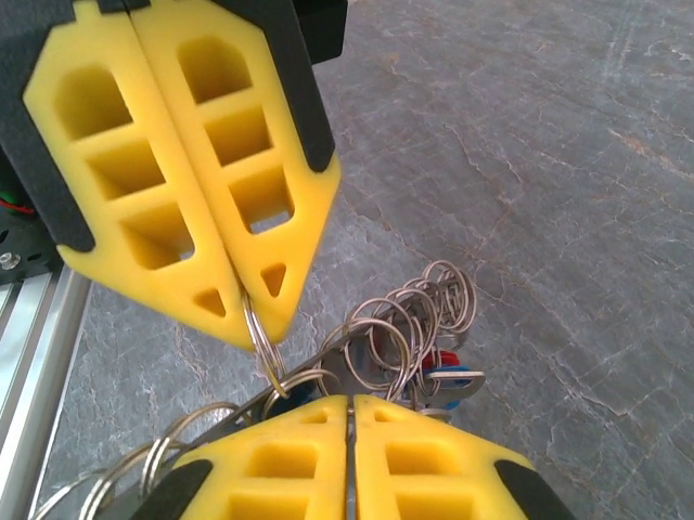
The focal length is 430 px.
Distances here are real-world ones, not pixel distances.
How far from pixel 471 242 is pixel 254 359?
14.7 cm

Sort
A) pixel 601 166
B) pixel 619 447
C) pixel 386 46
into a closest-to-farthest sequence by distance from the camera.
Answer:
1. pixel 619 447
2. pixel 601 166
3. pixel 386 46

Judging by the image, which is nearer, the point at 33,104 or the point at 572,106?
the point at 33,104

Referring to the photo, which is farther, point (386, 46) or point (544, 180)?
point (386, 46)

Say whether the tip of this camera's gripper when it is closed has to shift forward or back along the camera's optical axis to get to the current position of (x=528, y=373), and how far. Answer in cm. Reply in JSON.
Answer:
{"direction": "forward", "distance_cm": 11.3}

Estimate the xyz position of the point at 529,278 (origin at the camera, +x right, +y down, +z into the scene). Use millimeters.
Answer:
(101, 13, 239)

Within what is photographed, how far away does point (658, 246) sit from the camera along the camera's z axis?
0.237 m

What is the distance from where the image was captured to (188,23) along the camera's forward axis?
0.070m

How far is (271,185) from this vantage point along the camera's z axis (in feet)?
0.272

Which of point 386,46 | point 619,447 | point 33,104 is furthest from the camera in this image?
point 386,46

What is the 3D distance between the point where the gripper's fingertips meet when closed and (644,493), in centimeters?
15.1

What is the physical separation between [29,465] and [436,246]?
26.0 centimetres

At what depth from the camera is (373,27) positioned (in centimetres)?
48.2

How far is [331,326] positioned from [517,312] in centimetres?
10.3

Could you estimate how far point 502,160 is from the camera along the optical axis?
0.304 m

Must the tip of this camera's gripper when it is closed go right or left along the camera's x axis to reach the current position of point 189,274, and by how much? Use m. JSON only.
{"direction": "left", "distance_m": 0.030}

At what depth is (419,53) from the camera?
1.393ft

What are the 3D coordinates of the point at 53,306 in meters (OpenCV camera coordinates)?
(-0.210, 0.035, 0.297)

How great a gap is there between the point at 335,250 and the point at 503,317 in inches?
4.41

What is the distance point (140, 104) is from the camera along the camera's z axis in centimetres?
7.0

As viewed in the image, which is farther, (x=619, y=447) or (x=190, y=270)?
(x=619, y=447)

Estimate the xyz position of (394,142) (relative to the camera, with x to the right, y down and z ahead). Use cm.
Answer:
(3.4, -9.2, 34.0)

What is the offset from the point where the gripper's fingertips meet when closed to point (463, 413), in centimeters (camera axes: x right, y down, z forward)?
(5.3, 3.9, 10.7)

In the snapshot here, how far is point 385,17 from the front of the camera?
49.1cm

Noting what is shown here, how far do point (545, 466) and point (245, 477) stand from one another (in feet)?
0.542

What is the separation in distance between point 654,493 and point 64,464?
277mm

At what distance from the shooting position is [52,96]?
2.65 inches
